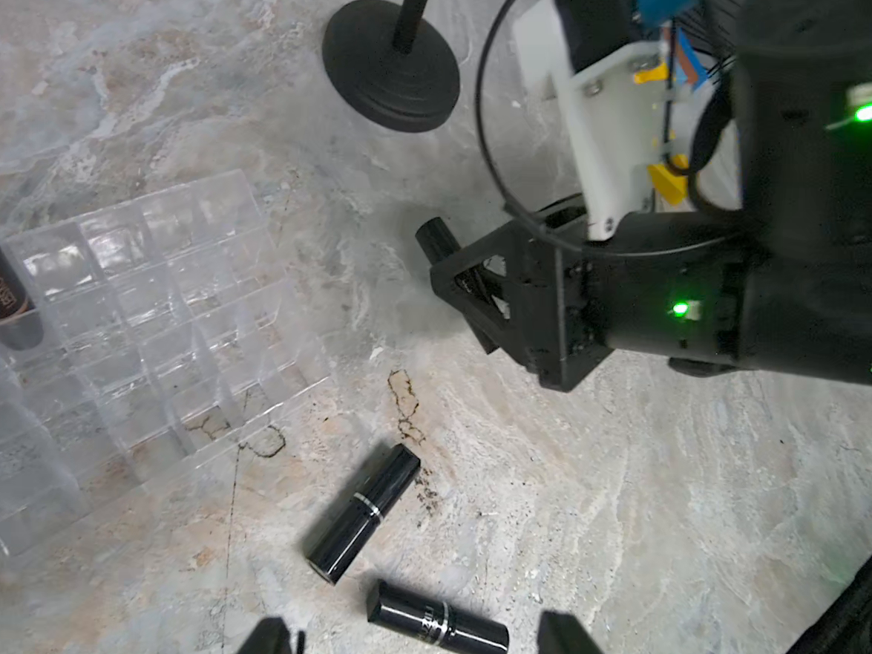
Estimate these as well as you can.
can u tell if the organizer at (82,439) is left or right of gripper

left

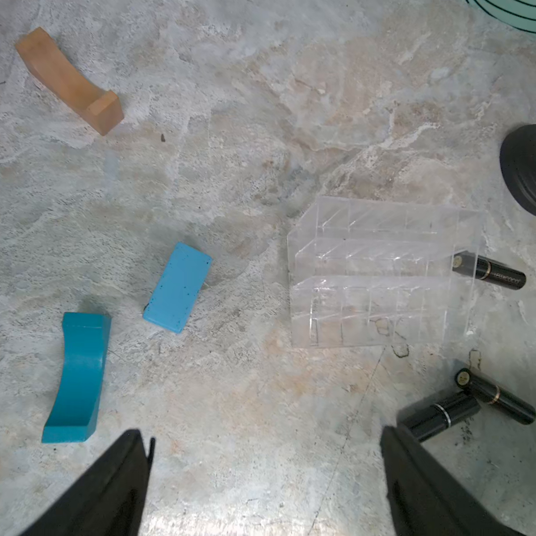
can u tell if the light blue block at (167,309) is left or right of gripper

left

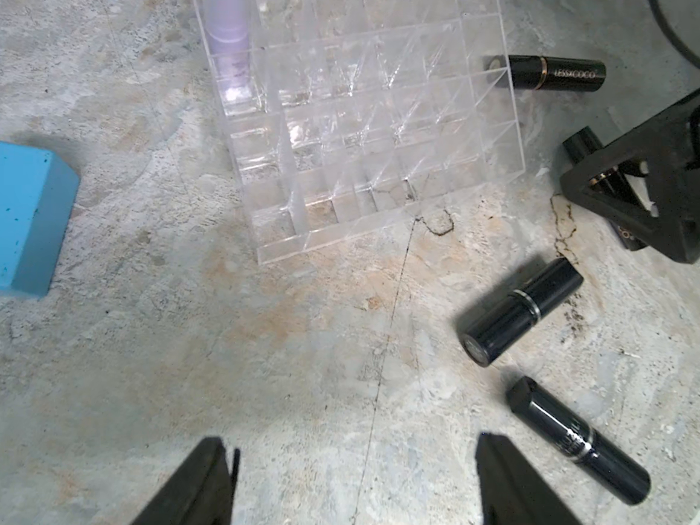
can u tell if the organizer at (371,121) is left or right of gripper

right

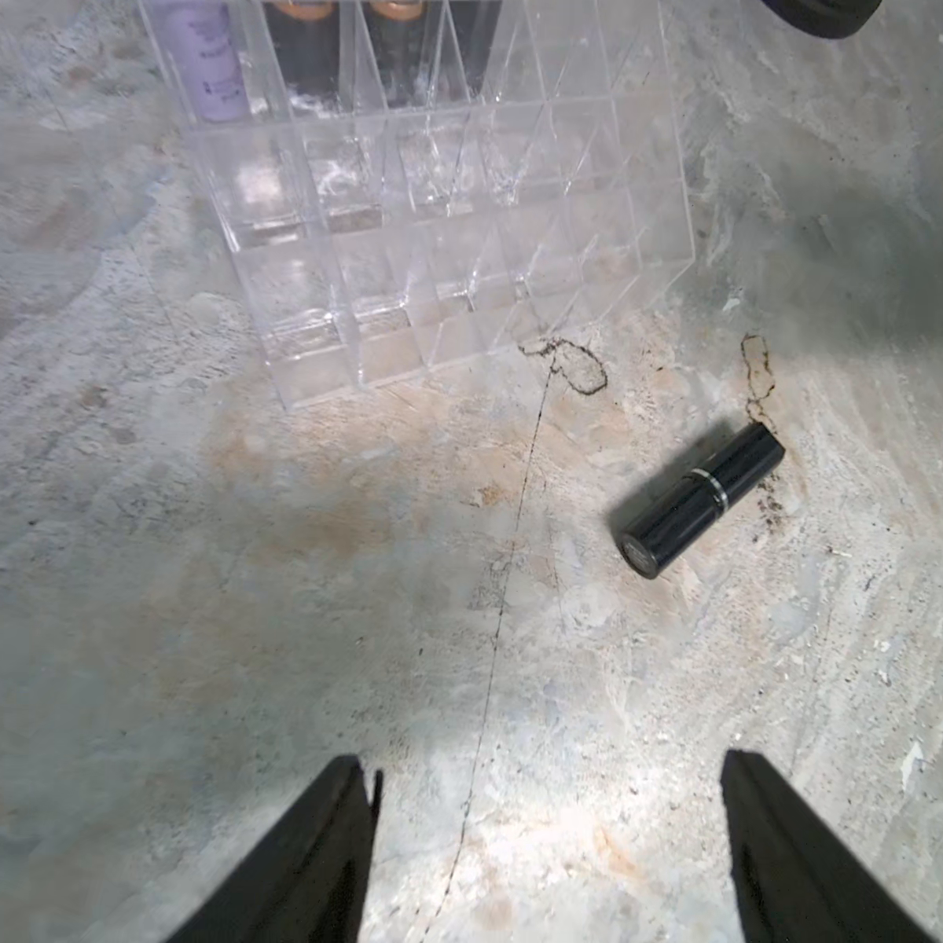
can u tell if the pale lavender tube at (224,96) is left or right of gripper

left

